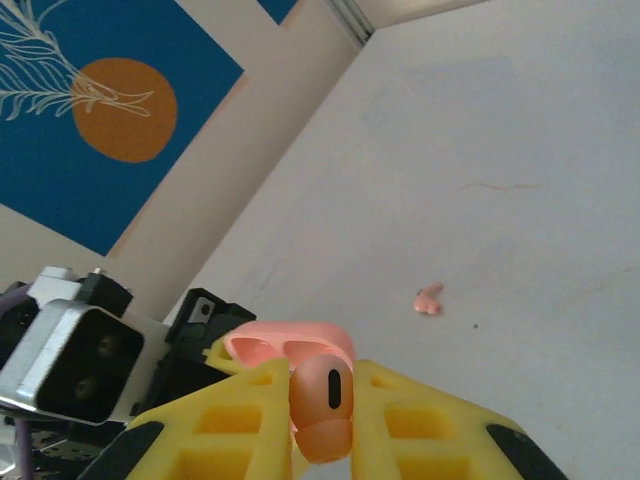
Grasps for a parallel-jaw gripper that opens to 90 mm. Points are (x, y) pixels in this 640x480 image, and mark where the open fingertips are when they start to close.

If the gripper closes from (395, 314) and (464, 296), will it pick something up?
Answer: Yes

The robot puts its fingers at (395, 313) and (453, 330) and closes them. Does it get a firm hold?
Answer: No

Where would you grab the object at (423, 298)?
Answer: [[412, 291], [446, 320]]

